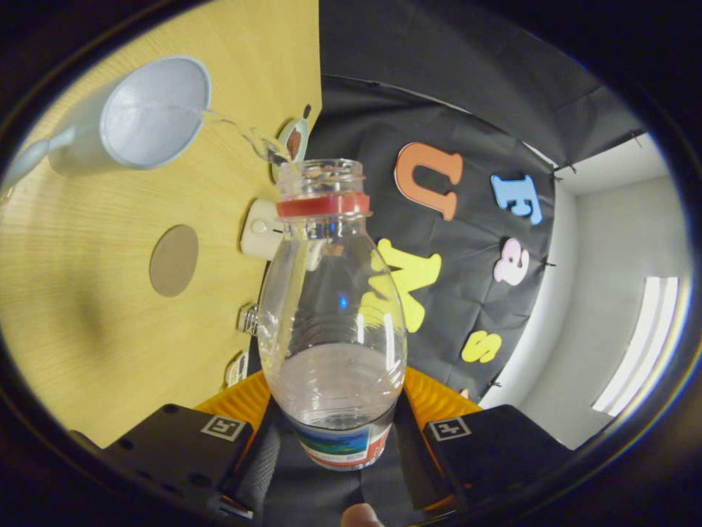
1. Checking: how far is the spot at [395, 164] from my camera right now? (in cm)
83.6 cm
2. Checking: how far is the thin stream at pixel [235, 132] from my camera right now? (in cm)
32.5 cm
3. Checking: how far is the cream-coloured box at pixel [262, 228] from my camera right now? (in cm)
42.4 cm
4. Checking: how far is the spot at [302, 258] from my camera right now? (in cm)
8.2 cm
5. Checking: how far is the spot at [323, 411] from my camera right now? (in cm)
8.2 cm
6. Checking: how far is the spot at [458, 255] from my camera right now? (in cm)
93.2 cm
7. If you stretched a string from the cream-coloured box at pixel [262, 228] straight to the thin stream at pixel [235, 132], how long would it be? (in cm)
21.7 cm
